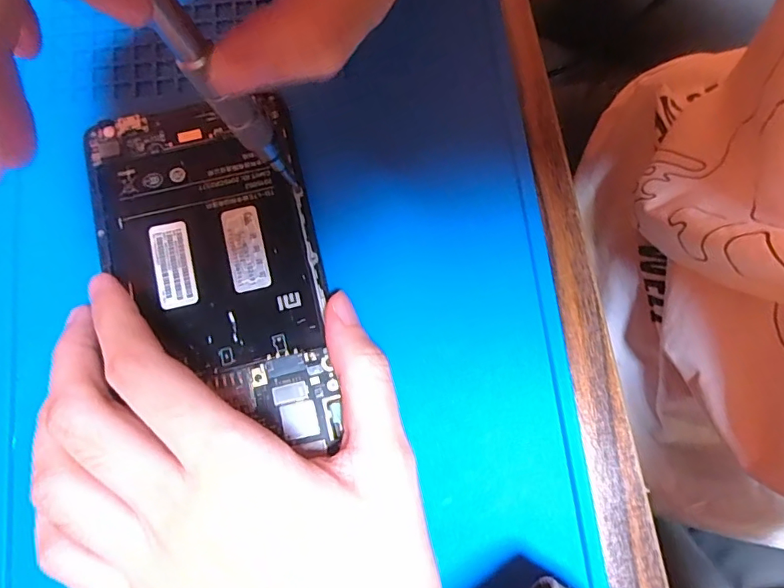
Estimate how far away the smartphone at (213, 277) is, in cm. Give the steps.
Edges: (202, 103), (251, 417)
Real span across the line of sight ≈ 11.0 cm
Apparent span = √((251 - 202)² + (417 - 103)²) = 318 px
Focal length ≈ 500 px
Depth = focal length × real span / apparent span = 500 × 11.0 / 318 = 17.3 cm
